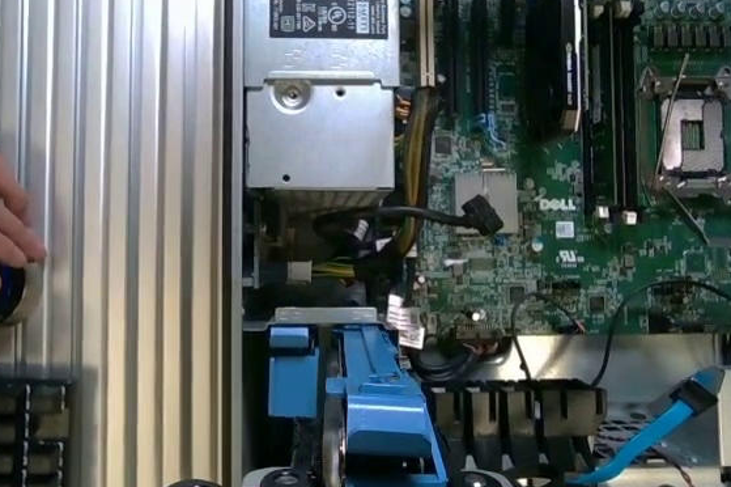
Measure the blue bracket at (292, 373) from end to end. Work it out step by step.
Actual size ~ 3.9 cm
Opposite edges: (292, 416), (294, 326)
Size in the image = sqrt((294 - 292)**2 + (416 - 326)**2) = 90 px
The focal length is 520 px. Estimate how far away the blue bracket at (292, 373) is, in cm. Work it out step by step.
Distance = focal length * actual size / size in the image = 520 * 3.9 / 90 = 22.5 cm
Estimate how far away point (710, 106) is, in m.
0.37
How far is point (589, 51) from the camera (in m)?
0.36
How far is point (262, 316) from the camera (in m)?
0.24
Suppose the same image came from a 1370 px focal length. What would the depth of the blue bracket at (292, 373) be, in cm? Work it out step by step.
Distance = focal length * actual size / size in the image = 1370 * 3.9 / 90 = 59.4 cm
